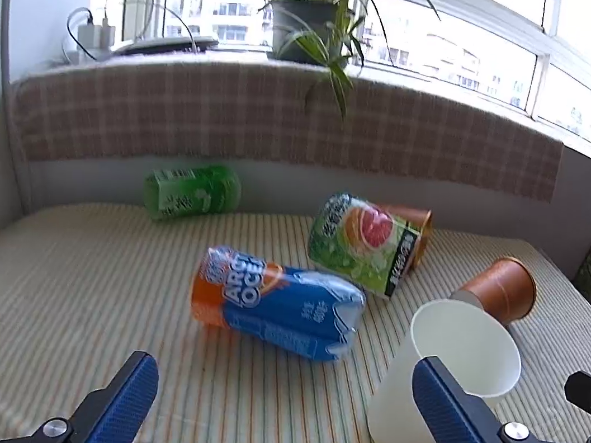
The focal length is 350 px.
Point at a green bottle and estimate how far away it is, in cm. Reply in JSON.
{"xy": [192, 190], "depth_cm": 39.8}
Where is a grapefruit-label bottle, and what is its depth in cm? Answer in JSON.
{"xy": [365, 243], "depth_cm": 30.3}
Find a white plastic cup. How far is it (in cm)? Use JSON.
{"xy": [402, 406], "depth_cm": 17.8}
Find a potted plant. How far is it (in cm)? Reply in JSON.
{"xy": [315, 22], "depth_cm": 43.8}
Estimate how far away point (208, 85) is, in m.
0.39
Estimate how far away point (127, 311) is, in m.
0.28
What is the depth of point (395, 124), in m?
0.43
